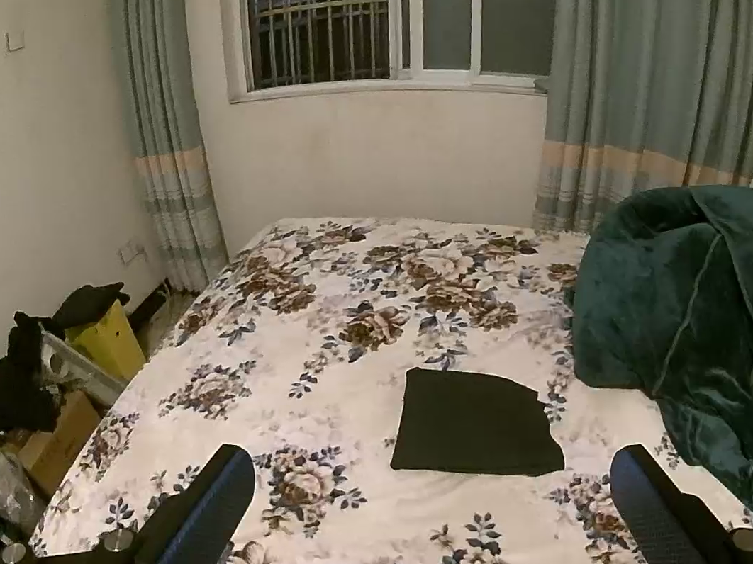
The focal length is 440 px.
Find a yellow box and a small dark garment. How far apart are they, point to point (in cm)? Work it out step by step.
Yellow box: pixel (109, 341), depth ≈ 140.4 cm
Small dark garment: pixel (464, 421), depth ≈ 85.6 cm
Offset across the image ≈ 134.3 cm
Depth offset = 140.4 − 85.6 = 54.8 cm
Straight-line distance = √(offset across the image² + depth offset²) = √(134.3² + 54.8²) = 145.1 cm
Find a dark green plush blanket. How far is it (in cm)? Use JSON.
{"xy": [712, 300], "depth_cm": 82.5}
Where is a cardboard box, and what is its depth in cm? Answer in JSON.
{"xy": [74, 415], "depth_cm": 120.0}
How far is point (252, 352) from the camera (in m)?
1.001
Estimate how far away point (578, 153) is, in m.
1.411
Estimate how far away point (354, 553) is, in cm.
62.8
